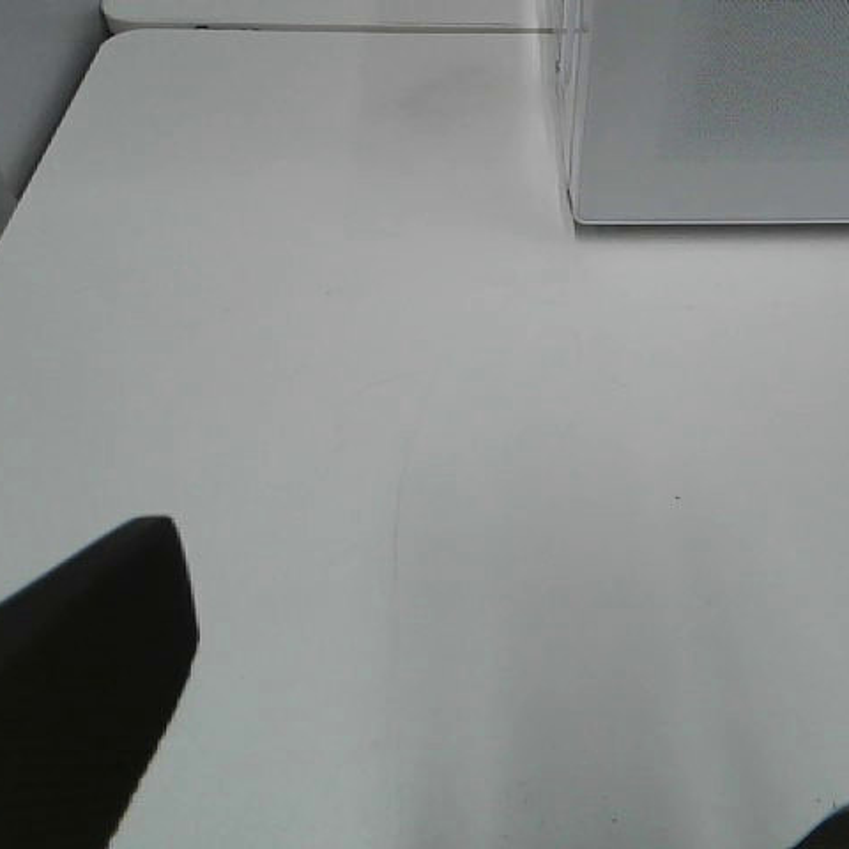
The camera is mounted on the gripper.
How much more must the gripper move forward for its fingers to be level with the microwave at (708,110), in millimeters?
Roughly 396 millimeters.
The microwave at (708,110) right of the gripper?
Yes.
